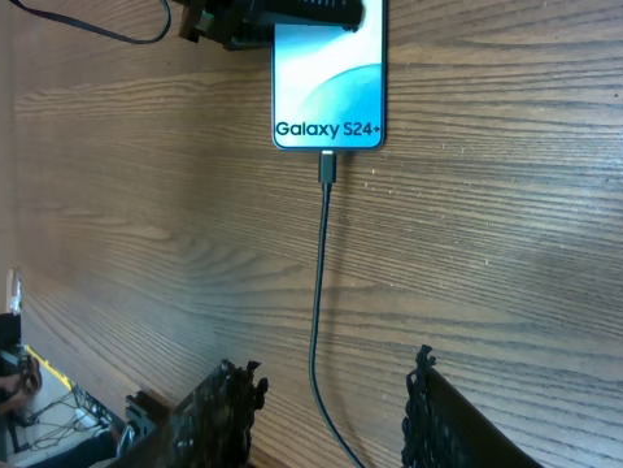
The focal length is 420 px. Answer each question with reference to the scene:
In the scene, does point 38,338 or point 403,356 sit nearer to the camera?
point 403,356

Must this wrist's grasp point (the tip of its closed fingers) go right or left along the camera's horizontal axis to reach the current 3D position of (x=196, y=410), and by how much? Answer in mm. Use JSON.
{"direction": "left", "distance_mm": 24}

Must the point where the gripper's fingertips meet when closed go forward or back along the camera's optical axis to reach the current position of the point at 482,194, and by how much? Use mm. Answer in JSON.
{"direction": "forward", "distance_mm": 156}

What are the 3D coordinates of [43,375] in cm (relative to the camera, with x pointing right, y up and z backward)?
(-186.0, -98.1, -302.3)

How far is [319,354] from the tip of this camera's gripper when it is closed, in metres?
0.255

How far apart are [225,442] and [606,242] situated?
221 millimetres

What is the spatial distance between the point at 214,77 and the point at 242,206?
12.5cm

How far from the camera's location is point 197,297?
0.440m

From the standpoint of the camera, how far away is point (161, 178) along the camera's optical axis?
0.466 m

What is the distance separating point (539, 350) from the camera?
0.774ft

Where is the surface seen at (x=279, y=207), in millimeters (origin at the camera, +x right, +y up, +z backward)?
(-26, 22, -357)

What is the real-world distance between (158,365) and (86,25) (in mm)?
436

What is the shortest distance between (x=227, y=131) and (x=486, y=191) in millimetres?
242

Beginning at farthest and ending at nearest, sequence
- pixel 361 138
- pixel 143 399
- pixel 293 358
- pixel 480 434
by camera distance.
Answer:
pixel 143 399 > pixel 293 358 > pixel 361 138 > pixel 480 434

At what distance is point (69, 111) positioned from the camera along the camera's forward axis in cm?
59.6

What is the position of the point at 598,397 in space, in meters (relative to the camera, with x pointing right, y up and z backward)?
(0.156, -0.089, -0.219)

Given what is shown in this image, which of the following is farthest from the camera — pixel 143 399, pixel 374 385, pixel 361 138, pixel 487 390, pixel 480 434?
pixel 143 399

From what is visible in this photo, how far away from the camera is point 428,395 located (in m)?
0.078

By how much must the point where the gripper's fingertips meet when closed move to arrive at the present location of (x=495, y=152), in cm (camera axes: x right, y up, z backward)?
(10.4, 8.3, -14.9)

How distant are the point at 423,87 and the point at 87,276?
52.7 cm

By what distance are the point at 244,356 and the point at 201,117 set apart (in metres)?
0.233

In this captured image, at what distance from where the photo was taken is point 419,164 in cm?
27.5

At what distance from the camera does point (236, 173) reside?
389 mm

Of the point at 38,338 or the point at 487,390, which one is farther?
the point at 38,338

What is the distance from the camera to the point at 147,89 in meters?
0.471

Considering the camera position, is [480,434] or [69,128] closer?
[480,434]

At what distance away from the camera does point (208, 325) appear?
1.420ft
